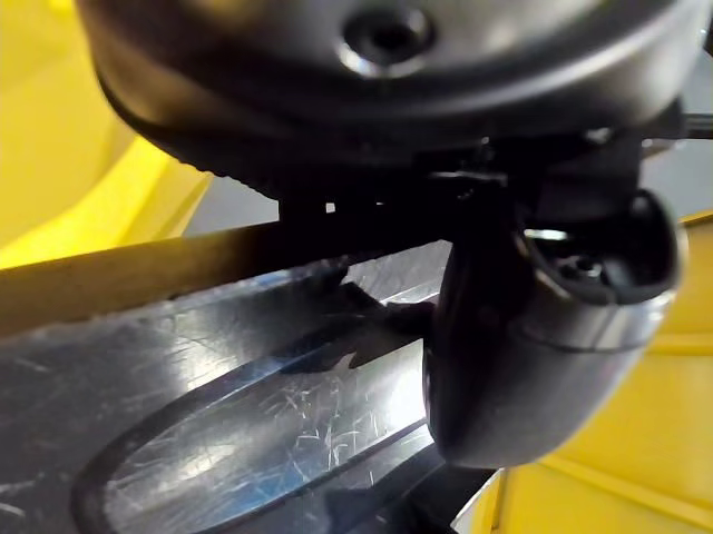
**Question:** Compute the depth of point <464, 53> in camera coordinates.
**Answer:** 4.2 cm

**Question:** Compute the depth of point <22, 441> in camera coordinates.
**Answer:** 6.5 cm

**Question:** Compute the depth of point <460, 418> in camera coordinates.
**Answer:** 7.6 cm

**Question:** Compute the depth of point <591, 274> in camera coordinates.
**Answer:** 5.5 cm

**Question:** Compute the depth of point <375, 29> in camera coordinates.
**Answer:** 4.1 cm

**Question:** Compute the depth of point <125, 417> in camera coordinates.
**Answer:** 7.3 cm

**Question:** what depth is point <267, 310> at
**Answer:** 7.6 cm

